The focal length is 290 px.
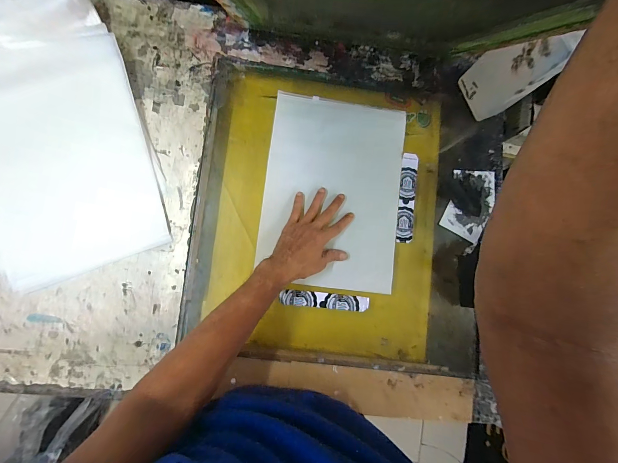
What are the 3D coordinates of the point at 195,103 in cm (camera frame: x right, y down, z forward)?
(-20.7, -23.4, 53.0)

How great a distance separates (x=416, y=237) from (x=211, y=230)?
404mm

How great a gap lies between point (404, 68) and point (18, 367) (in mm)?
844

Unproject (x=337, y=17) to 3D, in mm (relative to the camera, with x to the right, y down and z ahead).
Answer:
(51, -389, 527)

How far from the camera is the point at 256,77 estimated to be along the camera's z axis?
0.55 metres

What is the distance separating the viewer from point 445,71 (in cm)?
57.3

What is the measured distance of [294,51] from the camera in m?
0.55

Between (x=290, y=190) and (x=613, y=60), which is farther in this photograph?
(x=290, y=190)

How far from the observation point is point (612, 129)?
120mm

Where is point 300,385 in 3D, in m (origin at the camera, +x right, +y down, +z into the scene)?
(-0.015, 0.262, 0.493)

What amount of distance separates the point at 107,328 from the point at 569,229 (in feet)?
1.95

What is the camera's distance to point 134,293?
1.604ft

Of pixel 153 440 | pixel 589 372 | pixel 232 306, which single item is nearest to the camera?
pixel 589 372

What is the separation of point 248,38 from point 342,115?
8.97 inches

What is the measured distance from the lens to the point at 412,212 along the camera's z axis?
541 mm

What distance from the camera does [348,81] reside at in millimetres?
561

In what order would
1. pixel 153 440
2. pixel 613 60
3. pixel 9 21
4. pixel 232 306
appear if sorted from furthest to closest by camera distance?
pixel 9 21 > pixel 232 306 > pixel 153 440 > pixel 613 60

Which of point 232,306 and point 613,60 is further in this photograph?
point 232,306

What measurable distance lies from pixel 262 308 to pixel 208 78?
42.6 centimetres

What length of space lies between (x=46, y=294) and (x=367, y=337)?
22.02 inches

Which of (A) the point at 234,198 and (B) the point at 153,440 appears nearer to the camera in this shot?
(B) the point at 153,440

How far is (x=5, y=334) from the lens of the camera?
0.47 meters

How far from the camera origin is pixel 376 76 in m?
0.56
